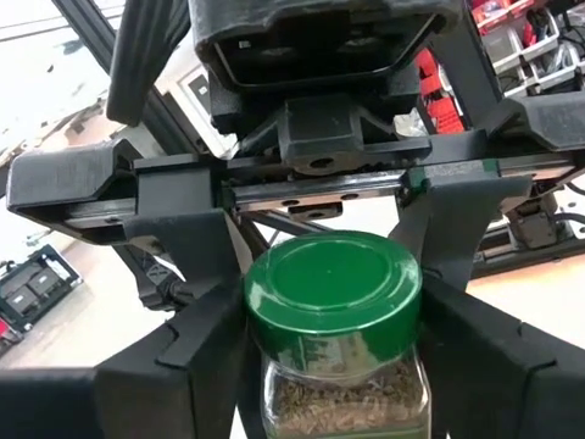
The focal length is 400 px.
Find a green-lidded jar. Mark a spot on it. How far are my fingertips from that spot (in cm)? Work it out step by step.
Where the fingertips would meet: at (328, 289), depth ≈ 10.9 cm
Green-lidded jar: at (332, 285), depth ≈ 9.3 cm
Ahead = object depth - fingertip depth = 9.3 - 10.9 = -1.6 cm
Right of the fingertips ≈ -0.1 cm
Down from the fingertips ≈ -0.3 cm
Straight-line distance = √(ahead² + right² + down²) = √((-1.6)² + (-0.1)² + (-0.3)²) = 1.6 cm
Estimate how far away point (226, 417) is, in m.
0.079
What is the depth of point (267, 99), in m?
0.106
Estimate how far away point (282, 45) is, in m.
0.085
